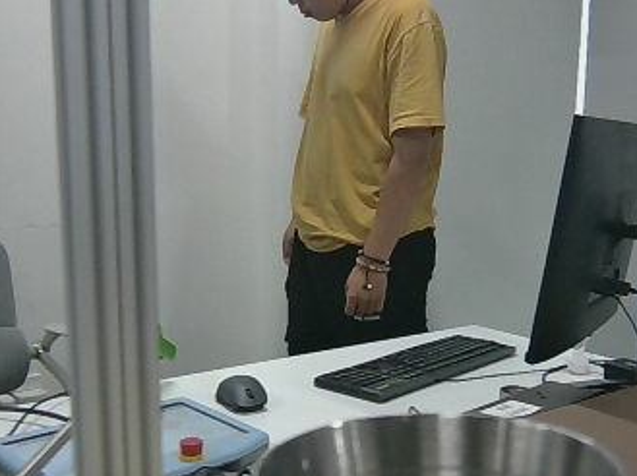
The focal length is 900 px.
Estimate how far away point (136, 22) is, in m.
0.628
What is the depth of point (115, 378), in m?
0.662
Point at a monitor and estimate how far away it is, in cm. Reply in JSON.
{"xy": [603, 186], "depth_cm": 120.8}
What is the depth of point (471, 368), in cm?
160.7
